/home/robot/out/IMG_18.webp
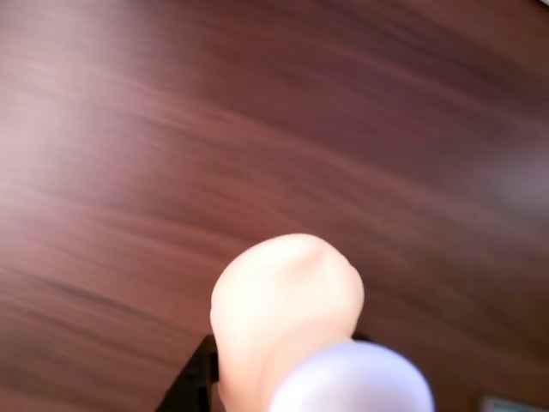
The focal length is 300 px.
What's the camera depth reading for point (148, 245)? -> The image puts point (148, 245) at a depth of 14.4 centimeters.
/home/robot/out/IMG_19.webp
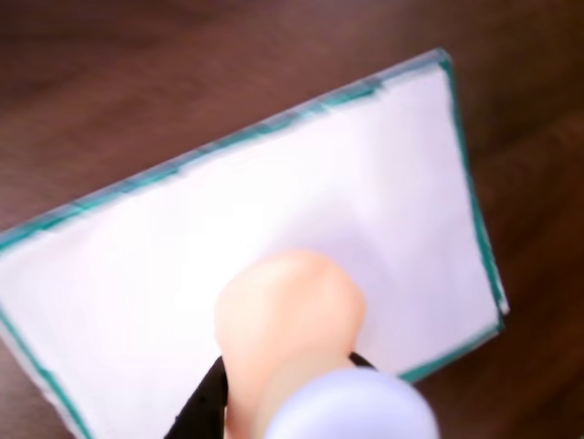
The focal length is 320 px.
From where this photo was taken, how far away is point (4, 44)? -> The estimated depth of point (4, 44) from the camera is 12.5 centimeters.
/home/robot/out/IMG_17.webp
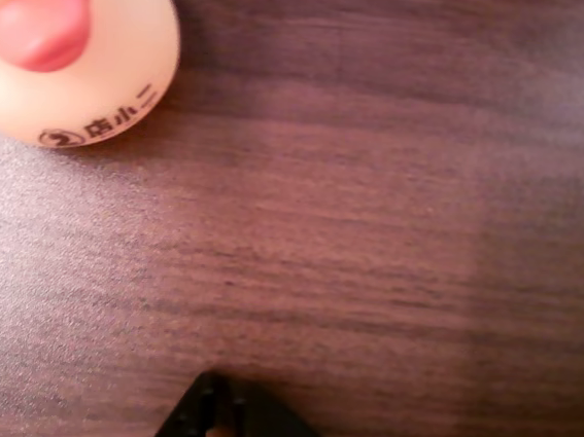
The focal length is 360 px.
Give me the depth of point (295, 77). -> Point (295, 77) has a depth from the camera of 10.4 centimeters.
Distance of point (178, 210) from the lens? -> Point (178, 210) appears at a camera distance of 10.0 centimeters.
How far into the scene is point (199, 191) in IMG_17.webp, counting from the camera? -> The depth of point (199, 191) in IMG_17.webp is 10.0 centimeters.
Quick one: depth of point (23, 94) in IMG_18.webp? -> The range from the camera to point (23, 94) in IMG_18.webp is 13.6 centimeters.
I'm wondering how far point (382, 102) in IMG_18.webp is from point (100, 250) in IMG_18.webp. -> A string stretched from point (100, 250) in IMG_18.webp to point (382, 102) in IMG_18.webp would measure 16.0 centimeters.
